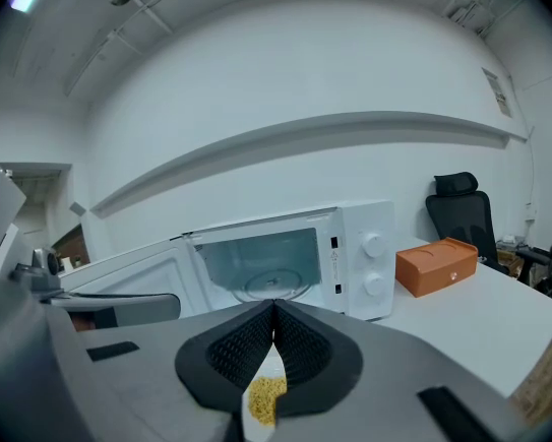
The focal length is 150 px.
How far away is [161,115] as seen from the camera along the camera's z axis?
889 mm

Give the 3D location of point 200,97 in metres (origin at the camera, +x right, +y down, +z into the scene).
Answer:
(-0.522, -0.864, 0.834)

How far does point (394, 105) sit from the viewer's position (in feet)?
2.203

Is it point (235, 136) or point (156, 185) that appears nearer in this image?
point (235, 136)

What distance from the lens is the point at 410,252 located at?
36.9cm

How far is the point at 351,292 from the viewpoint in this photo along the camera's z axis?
25.6cm

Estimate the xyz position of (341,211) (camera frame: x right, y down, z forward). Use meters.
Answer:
(0.111, -0.016, 0.249)

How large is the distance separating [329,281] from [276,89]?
41.14 inches

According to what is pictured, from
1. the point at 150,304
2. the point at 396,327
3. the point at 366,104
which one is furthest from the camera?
the point at 366,104

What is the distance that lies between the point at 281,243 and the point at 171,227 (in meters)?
1.069

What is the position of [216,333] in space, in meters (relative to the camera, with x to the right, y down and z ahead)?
(-0.025, 0.048, 0.054)

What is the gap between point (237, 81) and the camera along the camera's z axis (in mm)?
790

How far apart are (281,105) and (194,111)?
1.962 feet

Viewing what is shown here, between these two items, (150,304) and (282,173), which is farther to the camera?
(282,173)

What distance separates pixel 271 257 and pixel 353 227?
402mm

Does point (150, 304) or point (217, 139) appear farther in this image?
point (217, 139)

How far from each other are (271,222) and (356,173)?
33.75 inches

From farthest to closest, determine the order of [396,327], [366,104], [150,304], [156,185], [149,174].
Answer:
[156,185] > [149,174] > [366,104] > [396,327] > [150,304]

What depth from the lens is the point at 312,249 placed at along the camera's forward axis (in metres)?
0.547

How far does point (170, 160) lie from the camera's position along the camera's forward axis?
925 mm

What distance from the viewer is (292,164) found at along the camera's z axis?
953mm

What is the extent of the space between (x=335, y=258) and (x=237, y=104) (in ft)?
3.374

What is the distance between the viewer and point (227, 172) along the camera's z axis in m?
1.022
